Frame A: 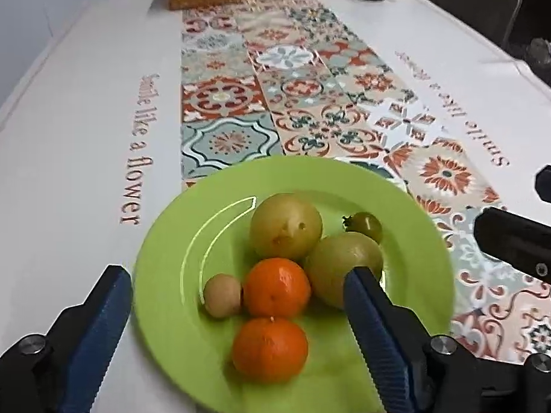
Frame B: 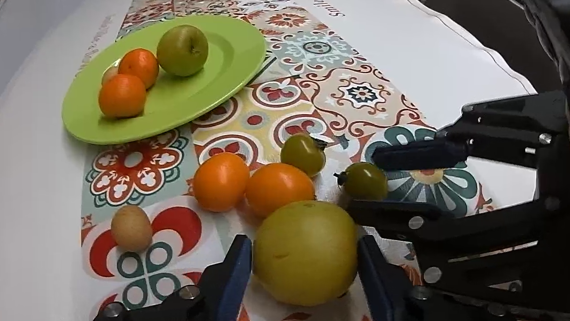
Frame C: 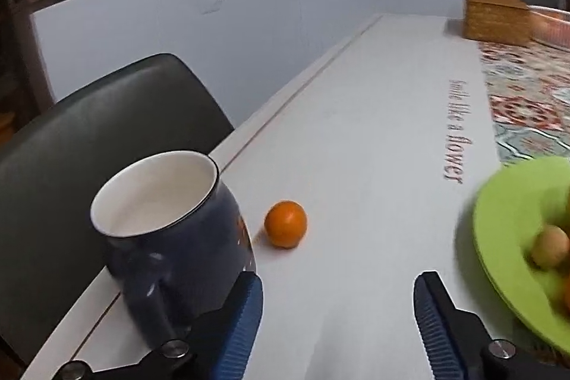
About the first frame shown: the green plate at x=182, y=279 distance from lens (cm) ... 24.7
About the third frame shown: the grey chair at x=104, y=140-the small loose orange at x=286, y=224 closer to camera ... small loose orange
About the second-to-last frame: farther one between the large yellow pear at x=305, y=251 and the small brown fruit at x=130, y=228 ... small brown fruit
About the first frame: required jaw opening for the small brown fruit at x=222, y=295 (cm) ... 2.4
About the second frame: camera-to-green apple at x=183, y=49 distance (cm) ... 19.9
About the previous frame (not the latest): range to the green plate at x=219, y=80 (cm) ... 21.2
